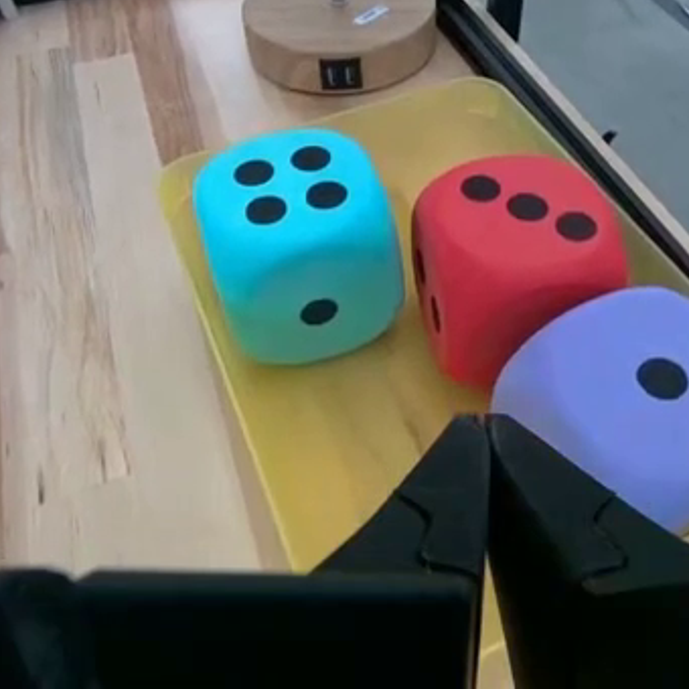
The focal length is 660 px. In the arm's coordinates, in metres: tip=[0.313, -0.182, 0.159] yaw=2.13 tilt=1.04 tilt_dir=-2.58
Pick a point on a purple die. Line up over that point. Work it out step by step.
Purple die: at (643, 406)
Where the gripper would land: (447, 670)
Error right in the image ≈ 0.062 m
Error up in the image ≈ 0.061 m
Image right, in the arm's axes = (cos(yaw), sin(yaw)) = (cos(2.13), sin(2.13)) = (-0.531, 0.848)
Image up, in the arm's axes = (-sin(yaw), cos(yaw)) = (-0.848, -0.531)
Move = error right * image right + error up * image up = 0.062 * (-0.531, 0.848) + 0.061 * (-0.848, -0.531) = (-0.085, 0.020) m
New position = tip + move = (0.313, -0.182) + (-0.085, 0.020) = (0.228, -0.162) m
Distance to move = sqrt((-0.085)^2 + 0.020^2) = 0.087 m
Lined up before the move (within 0.02 m)? 0.087 >= 0.02, so no
